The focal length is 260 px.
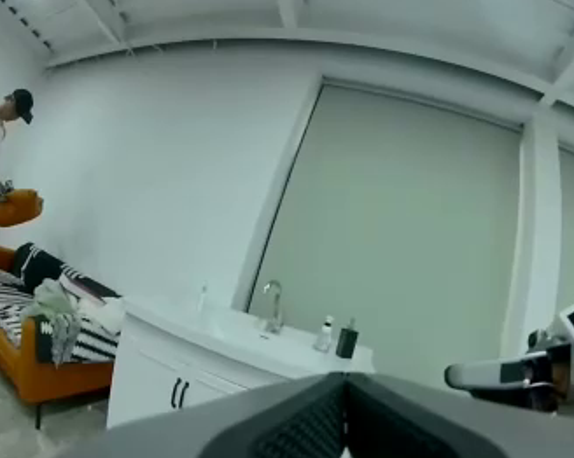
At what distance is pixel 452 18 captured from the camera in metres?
1.194

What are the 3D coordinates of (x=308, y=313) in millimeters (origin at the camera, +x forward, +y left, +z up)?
(1444, -113, -480)

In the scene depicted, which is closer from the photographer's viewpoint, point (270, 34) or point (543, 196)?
point (543, 196)

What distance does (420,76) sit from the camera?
1474mm

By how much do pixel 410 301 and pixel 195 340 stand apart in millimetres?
1096

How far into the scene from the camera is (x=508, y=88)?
130.7 cm

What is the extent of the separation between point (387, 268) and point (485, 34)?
5.422 ft

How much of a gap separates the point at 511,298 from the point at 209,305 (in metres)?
1.725

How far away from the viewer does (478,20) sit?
111.1 centimetres

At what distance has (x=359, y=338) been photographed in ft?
4.390

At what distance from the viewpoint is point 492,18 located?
1.049 m

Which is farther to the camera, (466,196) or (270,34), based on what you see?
(270,34)

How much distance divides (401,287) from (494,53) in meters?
1.670

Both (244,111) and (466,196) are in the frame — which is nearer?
(466,196)

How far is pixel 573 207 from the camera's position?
114.2 cm

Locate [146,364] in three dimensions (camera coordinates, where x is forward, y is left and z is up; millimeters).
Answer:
(927, 563, -506)

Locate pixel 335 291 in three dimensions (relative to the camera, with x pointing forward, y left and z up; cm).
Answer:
(143.9, -26.4, -35.2)

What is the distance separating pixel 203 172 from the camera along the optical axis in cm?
165.2

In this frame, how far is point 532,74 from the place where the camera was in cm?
110.3

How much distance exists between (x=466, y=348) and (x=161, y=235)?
192.2cm

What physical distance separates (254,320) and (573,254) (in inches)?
80.11
